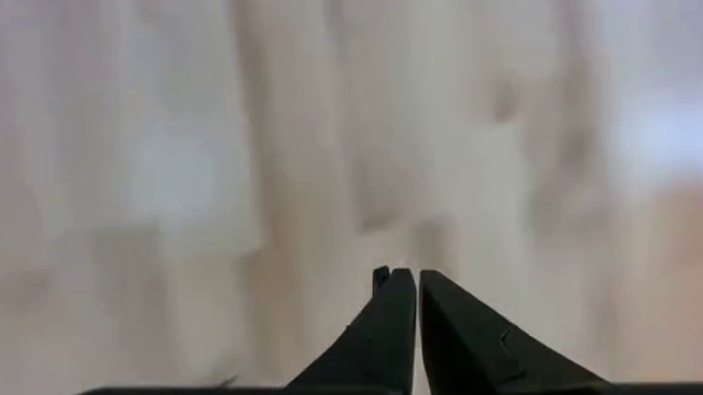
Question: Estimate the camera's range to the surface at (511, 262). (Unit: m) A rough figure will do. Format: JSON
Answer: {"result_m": 0.23}

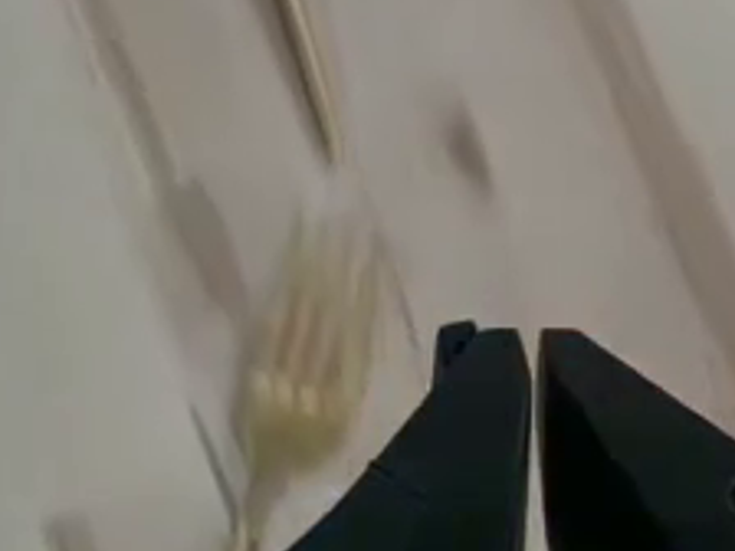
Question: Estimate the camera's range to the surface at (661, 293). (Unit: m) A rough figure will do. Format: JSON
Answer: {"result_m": 0.24}

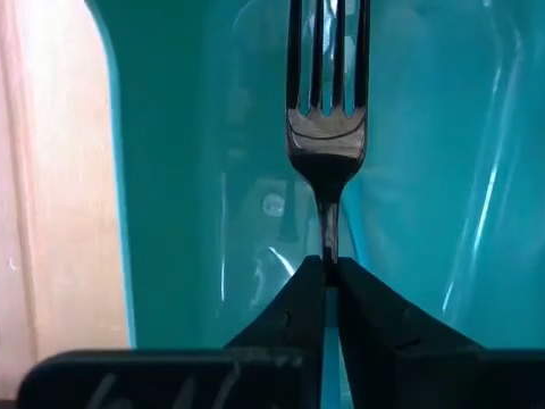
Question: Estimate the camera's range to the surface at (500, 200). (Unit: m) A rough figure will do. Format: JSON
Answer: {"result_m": 0.19}

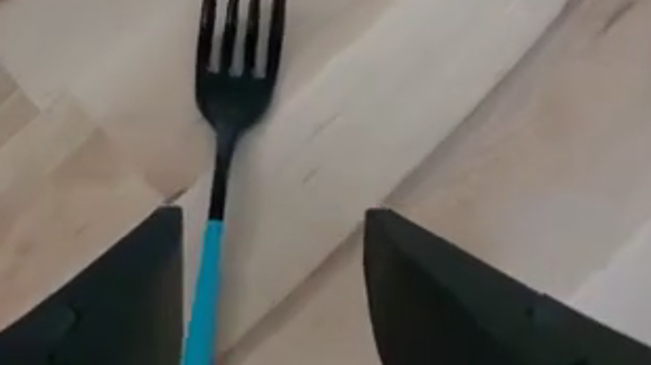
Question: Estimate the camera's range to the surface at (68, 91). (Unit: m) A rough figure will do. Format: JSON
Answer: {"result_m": 0.18}

